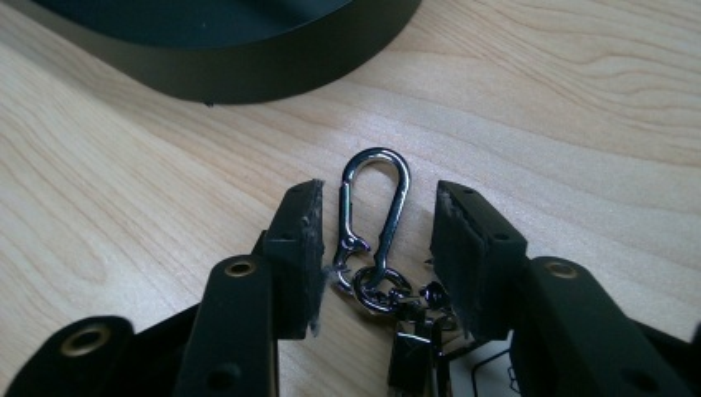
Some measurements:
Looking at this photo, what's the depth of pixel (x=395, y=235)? Approximately 11.2 centimeters
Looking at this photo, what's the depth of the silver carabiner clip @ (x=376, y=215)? Approximately 11.5 centimeters
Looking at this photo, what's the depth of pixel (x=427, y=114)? Approximately 12.4 centimeters
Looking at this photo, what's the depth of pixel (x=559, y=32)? Approximately 13.0 centimeters
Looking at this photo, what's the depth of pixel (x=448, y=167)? Approximately 11.8 centimeters
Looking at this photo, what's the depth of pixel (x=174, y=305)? Approximately 11.0 centimeters
